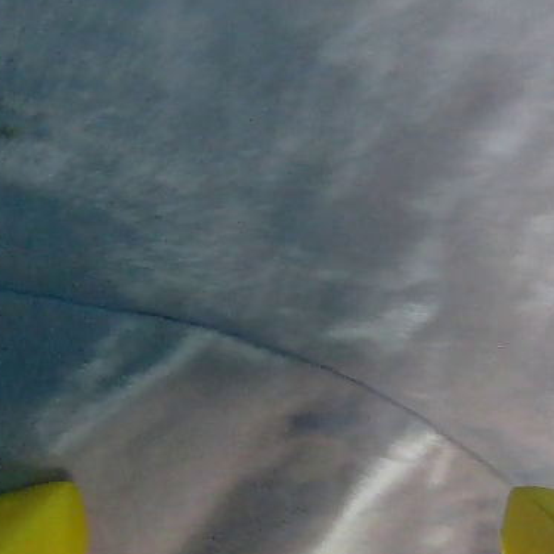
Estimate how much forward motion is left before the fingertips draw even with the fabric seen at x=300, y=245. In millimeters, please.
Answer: 29
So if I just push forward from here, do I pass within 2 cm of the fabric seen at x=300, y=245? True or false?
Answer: false
